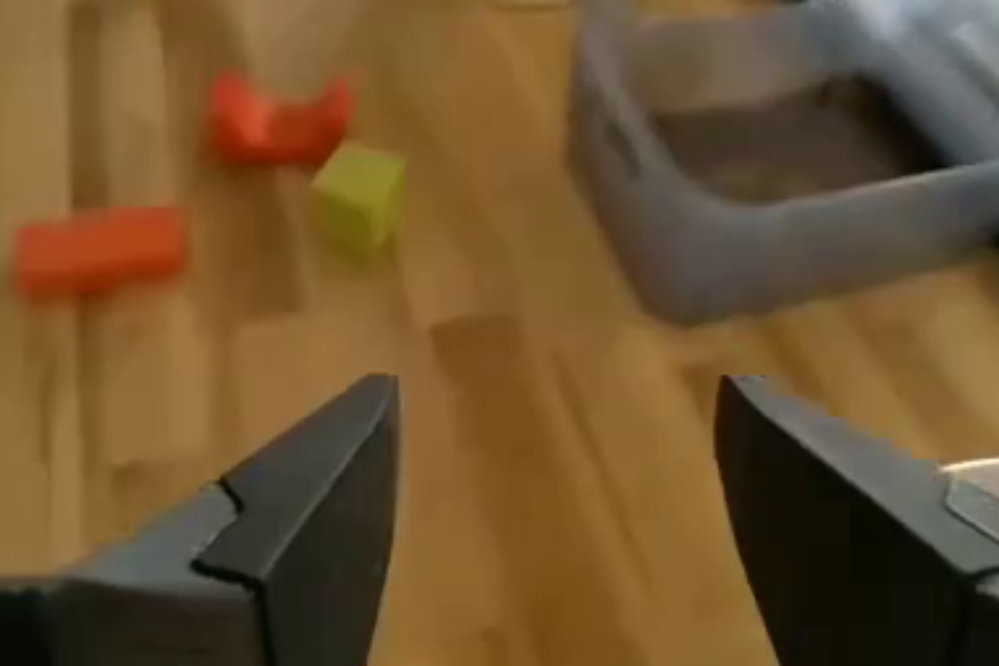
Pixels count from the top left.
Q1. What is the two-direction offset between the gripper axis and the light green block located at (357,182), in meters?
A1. 0.066 m to the left and 0.039 m down

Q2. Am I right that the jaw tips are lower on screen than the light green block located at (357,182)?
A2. yes

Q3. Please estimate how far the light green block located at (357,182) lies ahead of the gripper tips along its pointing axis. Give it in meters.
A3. about 0.249 m

